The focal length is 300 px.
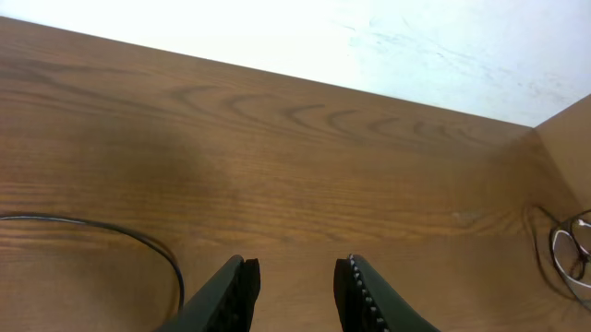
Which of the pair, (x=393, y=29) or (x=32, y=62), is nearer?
(x=32, y=62)

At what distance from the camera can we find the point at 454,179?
68.4 centimetres

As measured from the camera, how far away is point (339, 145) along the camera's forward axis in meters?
0.59

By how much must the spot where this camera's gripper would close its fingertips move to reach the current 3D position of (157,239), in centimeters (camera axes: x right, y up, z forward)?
(-17.9, -6.0, 28.7)

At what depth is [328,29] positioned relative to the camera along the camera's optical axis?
0.55m

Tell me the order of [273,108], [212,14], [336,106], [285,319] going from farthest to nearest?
[336,106]
[273,108]
[212,14]
[285,319]

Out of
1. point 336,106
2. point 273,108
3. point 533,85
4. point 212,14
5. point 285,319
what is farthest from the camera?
point 533,85

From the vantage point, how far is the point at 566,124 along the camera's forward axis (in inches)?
35.83

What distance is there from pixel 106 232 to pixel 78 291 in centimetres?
6.8

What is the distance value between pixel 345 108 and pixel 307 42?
16.2 cm

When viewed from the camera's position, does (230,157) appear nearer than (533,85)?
Yes

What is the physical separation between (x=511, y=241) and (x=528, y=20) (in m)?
0.47

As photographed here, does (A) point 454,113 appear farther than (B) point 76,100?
Yes

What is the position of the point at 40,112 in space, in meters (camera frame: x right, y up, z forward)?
(-0.350, 0.074, 0.403)

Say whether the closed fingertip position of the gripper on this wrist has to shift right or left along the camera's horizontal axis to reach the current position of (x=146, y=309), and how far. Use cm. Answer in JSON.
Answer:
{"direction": "left", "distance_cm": 17.2}

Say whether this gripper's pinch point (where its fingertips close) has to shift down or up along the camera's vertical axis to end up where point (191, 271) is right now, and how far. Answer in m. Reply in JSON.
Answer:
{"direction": "down", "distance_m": 0.100}

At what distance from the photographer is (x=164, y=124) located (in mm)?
467

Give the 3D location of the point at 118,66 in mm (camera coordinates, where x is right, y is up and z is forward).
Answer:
(-293, 162, 486)

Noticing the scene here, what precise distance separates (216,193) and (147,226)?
10.2 cm

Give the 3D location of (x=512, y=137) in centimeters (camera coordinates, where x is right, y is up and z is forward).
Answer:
(64.8, 8.5, 89.6)

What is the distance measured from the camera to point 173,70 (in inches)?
20.63

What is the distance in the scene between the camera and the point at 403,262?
20.20 inches

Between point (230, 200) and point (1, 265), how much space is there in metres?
0.26

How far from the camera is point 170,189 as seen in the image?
42.0cm

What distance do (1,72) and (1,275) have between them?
28.1 centimetres

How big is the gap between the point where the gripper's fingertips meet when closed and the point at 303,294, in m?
0.36

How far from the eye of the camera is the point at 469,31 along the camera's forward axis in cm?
60.6
